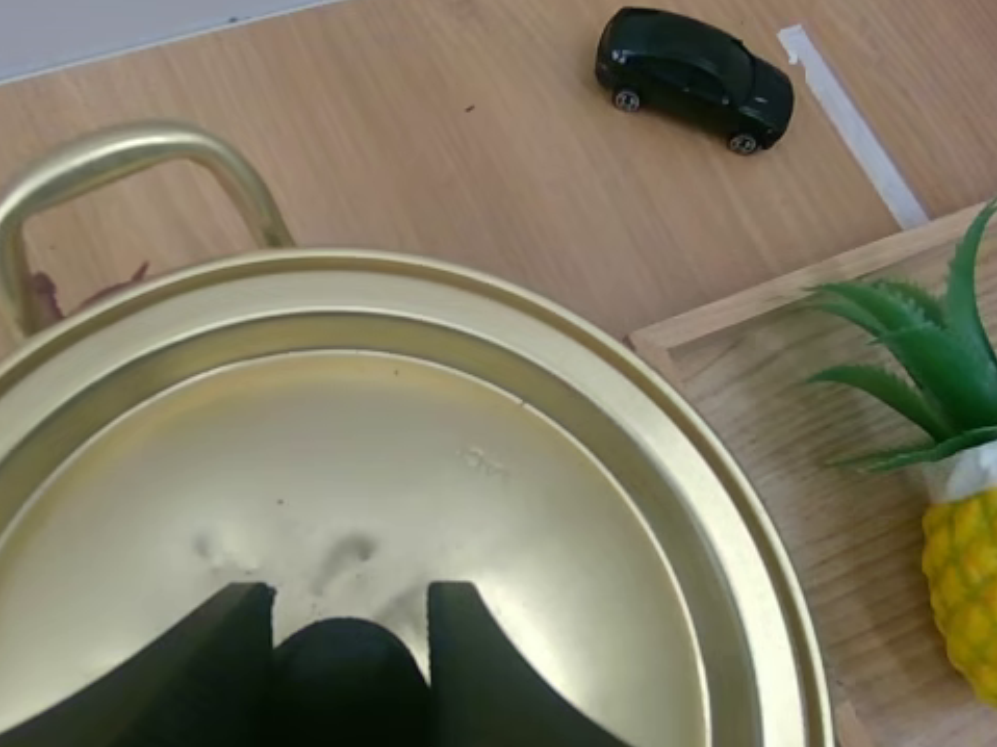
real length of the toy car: 6.8 cm
